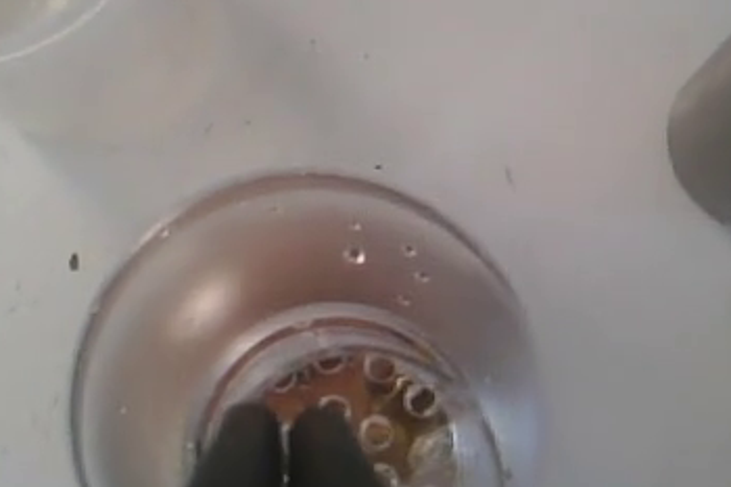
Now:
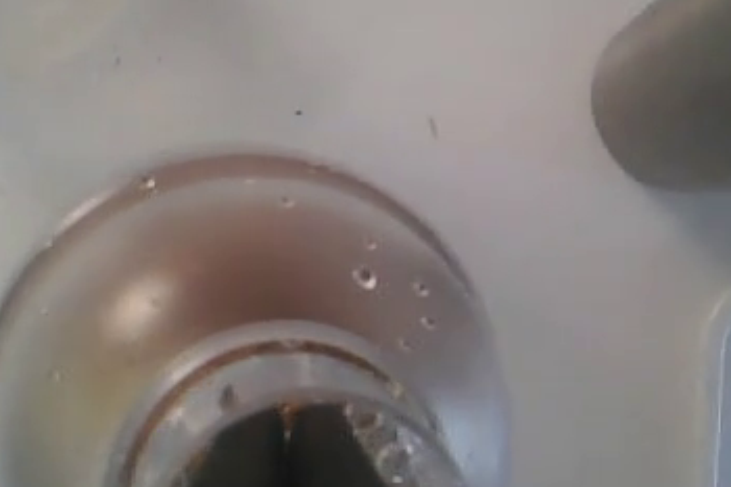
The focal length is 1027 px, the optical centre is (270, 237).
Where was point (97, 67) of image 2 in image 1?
[189, 134]
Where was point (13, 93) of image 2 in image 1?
[115, 160]
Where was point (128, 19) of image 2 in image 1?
[217, 89]
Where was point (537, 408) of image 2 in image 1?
[623, 447]
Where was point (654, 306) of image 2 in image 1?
out of view
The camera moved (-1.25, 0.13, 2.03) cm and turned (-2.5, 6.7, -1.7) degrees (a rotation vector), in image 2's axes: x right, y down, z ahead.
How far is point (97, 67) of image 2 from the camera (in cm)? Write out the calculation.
Match in image 1: (189, 134)
Lens distortion: small
With the camera's turn undone = (189, 134) rotated by (2.5, -6.7, 1.7) degrees = (70, 82)
Parallax in x = 70 - 97 = -27 px
Pixels from centre = 70 - 270 = -200 px
Depth = (focal length * move right - pixels from centre * move ahead) / parallax = (1027 * (-1.25) - (-200) * 2.03) / (-27) = (-1283.75 - (-406)) / (-27) = -877.75 / (-27) = 32.5 cm
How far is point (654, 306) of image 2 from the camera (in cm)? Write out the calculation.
Match in image 1: out of view, so can't triangulate
Depth: about 32.4 cm
